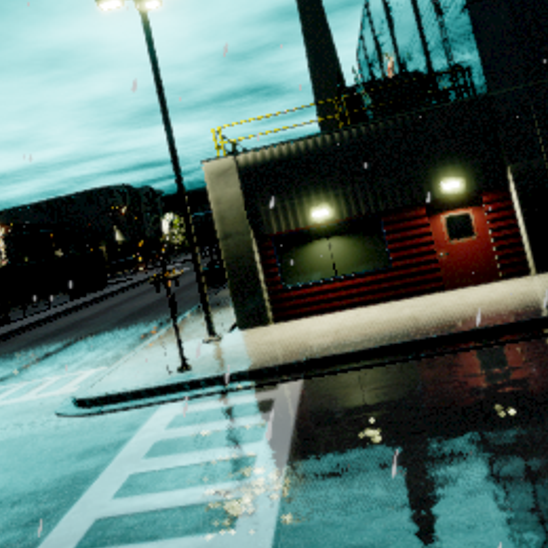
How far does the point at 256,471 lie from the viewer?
9236 mm

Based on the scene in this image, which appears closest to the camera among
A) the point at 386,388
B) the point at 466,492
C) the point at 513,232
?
the point at 466,492

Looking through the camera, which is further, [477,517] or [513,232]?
[513,232]

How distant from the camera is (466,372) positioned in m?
11.9

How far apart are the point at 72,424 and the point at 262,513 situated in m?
6.91

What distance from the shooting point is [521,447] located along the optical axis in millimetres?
8375

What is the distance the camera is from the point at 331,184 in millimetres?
18922

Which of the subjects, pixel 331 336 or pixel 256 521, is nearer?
pixel 256 521

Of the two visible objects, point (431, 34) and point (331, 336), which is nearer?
point (331, 336)

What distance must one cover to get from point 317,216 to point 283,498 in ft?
37.8

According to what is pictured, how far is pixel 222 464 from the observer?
971 centimetres

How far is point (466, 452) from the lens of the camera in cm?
855

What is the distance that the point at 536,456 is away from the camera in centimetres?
807

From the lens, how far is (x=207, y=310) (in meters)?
18.6

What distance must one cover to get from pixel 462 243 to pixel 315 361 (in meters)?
7.09

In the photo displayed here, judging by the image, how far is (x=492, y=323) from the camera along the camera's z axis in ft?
45.1

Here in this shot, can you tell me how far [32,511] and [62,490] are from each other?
64 centimetres

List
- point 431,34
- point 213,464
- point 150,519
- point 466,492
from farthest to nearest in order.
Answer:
point 431,34 → point 213,464 → point 150,519 → point 466,492

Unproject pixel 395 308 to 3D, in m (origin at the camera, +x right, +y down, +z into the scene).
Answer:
(2.99, 0.76, 17.81)

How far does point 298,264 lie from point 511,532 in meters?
13.1

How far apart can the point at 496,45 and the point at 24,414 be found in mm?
15102

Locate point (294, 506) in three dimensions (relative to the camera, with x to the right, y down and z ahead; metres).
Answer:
(0.17, 2.50, 7.95)

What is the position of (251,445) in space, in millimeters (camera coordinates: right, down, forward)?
(-379, 2418, 10264)
